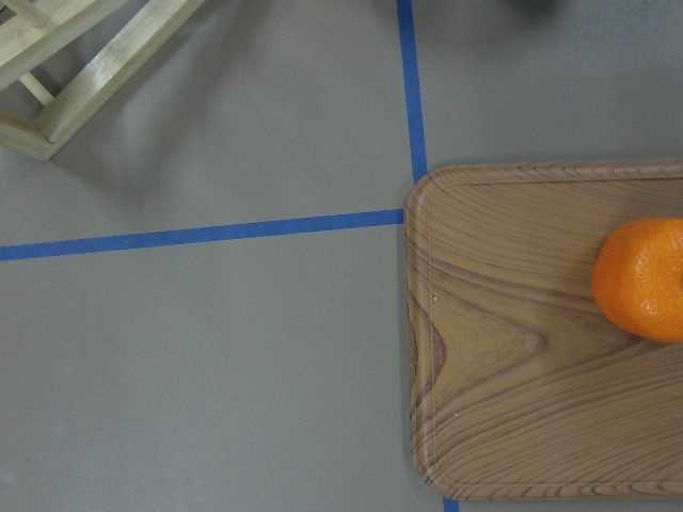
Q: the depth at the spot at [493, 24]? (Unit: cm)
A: 33.2 centimetres.
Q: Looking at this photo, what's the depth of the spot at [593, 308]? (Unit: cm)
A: 31.3 centimetres.
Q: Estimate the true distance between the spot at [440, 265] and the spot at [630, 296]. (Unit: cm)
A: 10.7 centimetres
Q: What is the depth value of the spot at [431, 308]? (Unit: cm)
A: It's 31.8 centimetres away.
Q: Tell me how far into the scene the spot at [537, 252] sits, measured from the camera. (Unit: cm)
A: I'd estimate 31.5 centimetres.
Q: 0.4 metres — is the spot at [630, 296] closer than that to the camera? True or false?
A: True
